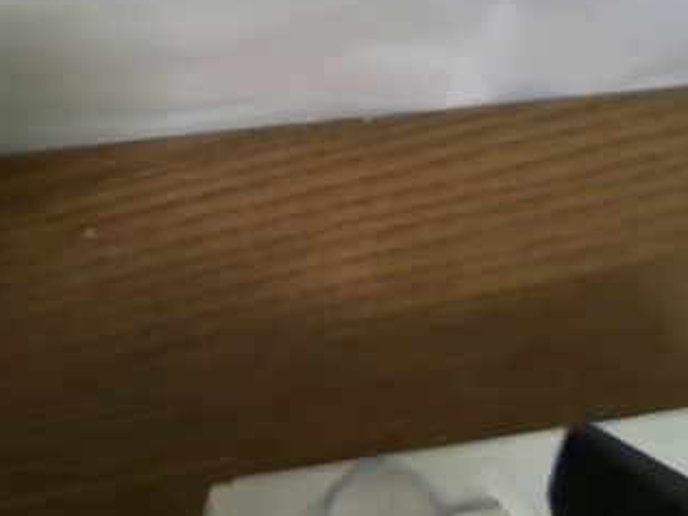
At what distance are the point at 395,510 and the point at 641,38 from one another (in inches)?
9.44

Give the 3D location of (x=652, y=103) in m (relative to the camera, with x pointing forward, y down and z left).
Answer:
(0.328, -0.068, -0.132)

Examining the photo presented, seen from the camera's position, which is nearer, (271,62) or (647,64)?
(271,62)

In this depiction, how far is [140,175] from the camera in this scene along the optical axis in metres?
0.256

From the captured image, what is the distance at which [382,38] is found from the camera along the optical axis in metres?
0.254

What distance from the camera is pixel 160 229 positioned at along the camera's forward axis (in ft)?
0.815

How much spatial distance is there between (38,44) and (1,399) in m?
0.114

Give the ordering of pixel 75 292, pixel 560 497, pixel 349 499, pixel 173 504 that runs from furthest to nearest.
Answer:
pixel 75 292
pixel 173 504
pixel 349 499
pixel 560 497

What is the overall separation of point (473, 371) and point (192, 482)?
100mm

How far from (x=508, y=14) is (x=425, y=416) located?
14.6 cm

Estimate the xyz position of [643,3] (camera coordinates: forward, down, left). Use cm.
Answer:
(28.0, -9.7, -11.1)

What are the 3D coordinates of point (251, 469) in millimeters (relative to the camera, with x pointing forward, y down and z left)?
(219, 64, 29)

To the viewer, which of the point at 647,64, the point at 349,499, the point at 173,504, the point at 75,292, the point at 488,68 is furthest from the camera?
the point at 647,64

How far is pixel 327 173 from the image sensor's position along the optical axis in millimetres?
274

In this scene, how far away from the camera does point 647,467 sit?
0.090 m

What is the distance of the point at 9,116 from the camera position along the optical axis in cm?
23.7

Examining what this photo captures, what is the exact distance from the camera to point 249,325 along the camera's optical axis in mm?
239

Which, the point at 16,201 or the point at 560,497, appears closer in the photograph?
the point at 560,497

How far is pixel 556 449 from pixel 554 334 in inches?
4.85

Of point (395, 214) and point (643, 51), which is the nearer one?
point (395, 214)

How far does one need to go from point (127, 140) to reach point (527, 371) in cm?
16.6

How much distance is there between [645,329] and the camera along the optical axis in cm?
27.2

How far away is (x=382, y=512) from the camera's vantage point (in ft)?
0.435
